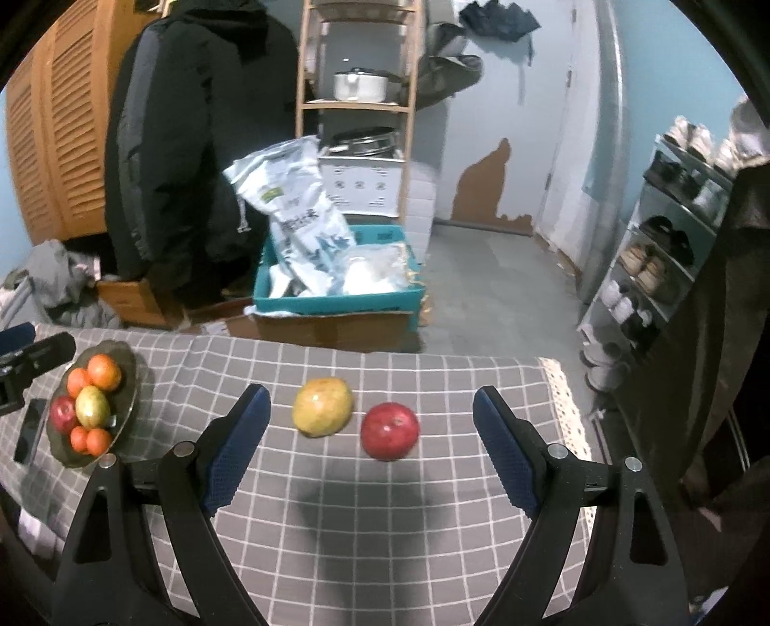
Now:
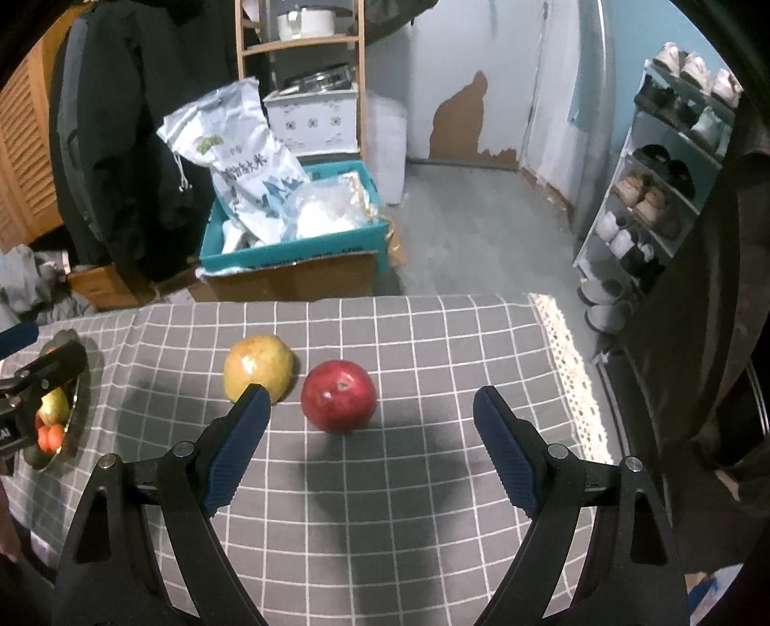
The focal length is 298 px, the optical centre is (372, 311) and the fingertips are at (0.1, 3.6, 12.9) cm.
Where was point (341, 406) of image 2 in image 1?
[397, 439]
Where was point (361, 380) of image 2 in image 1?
[411, 419]
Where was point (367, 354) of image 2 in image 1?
[410, 400]
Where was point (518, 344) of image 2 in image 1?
[528, 397]
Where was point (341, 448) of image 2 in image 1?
[387, 472]
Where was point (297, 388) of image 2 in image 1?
[352, 423]
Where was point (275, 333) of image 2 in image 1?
[335, 376]
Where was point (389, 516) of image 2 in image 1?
[423, 528]
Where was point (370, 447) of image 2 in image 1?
[410, 473]
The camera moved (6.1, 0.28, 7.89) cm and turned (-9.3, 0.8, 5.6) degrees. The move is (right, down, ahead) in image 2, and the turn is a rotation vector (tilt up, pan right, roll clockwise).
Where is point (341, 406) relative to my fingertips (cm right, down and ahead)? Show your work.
Match in image 1: (397, 439)
Lens distortion: too large to triangulate
Estimated depth: about 24.8 cm
Right of the camera: about -2.7 cm
Down from the camera: about 8.2 cm
Offset = (right, down, depth) - fingertips = (-2.7, 8.2, 24.8) - (0.1, 3.6, 12.9) = (-2.8, 4.6, 11.9) cm
Would closing now pinch that exact spot? no
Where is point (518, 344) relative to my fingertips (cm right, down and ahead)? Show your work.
Match in image 1: (528, 397)
Lens distortion: too large to triangulate
Estimated depth: about 32.4 cm
Right of the camera: about 17.4 cm
Down from the camera: about 3.9 cm
Offset = (right, down, depth) - fingertips = (17.4, 3.9, 32.4) - (0.1, 3.6, 12.9) = (17.3, 0.3, 19.5) cm
Would closing now pinch that exact spot? no
